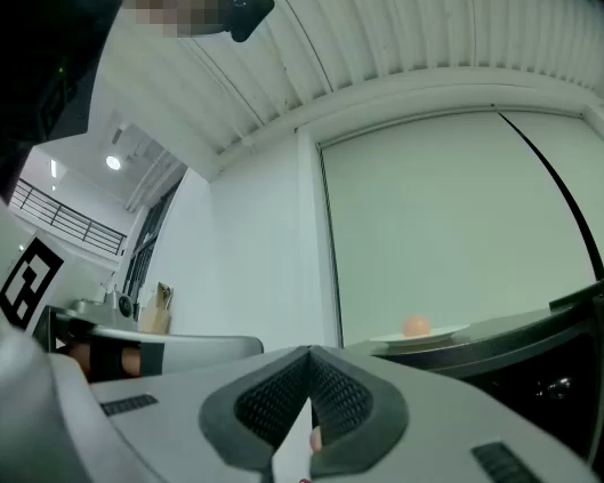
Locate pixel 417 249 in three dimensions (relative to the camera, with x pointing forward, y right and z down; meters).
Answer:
(0.826, 0.623, 0.035)

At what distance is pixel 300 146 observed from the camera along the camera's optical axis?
1313mm

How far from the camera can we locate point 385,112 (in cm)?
126.6

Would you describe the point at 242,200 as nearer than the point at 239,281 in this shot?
No

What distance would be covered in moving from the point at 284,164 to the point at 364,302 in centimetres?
114.4

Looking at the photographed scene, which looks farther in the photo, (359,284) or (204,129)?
(204,129)

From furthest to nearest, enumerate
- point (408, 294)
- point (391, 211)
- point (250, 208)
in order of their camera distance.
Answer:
point (250, 208)
point (391, 211)
point (408, 294)

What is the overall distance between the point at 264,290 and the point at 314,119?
150.7cm

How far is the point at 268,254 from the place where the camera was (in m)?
0.99

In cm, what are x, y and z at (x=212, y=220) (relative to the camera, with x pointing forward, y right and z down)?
(146.4, -79.9, -19.2)

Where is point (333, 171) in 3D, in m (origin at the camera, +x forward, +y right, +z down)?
(1.328, 0.252, -0.560)

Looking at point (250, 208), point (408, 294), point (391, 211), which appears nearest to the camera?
point (408, 294)

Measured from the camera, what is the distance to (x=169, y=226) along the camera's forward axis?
2028 mm

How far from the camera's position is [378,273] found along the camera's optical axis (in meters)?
0.86

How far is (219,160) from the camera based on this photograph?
179.0 centimetres

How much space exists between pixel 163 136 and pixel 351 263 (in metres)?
2.05

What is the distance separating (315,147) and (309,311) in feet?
4.38

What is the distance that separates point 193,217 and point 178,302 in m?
0.91

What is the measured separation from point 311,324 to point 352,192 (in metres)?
0.90

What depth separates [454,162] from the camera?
0.93m

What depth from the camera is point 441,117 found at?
114.6 cm

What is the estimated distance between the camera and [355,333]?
2.540 feet
